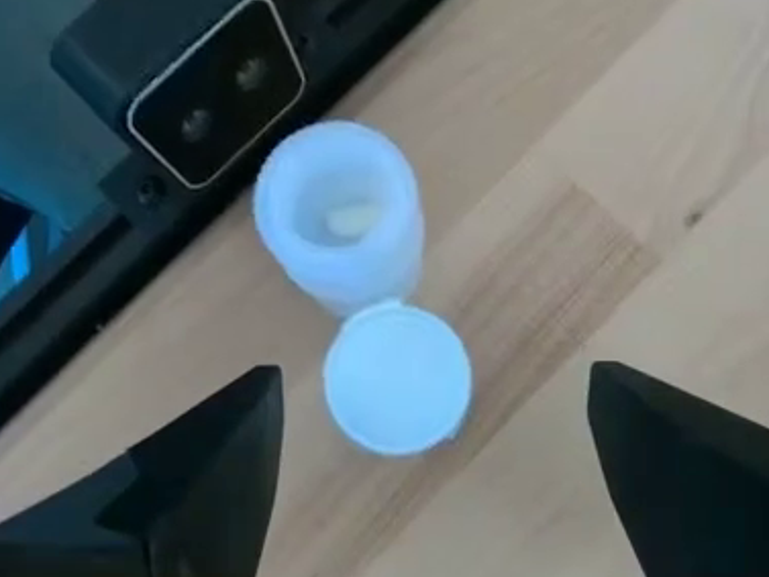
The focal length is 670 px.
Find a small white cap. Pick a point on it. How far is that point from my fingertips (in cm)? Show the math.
Where the fingertips would meet: at (450, 394), depth ≈ 10.9 cm
Small white cap: at (396, 370), depth ≈ 11.9 cm
Ahead = object depth − fingertip depth = 11.9 − 10.9 = 1.0 cm
Right of the fingertips ≈ -0.9 cm
Down from the fingertips ≈ -0.3 cm
Total distance = √(ahead² + right² + down²) = √(1.0² + (-0.9)² + (-0.3)²) = 1.4 cm
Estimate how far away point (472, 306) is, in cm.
18.2
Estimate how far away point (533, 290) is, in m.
0.181
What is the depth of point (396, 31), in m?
0.200
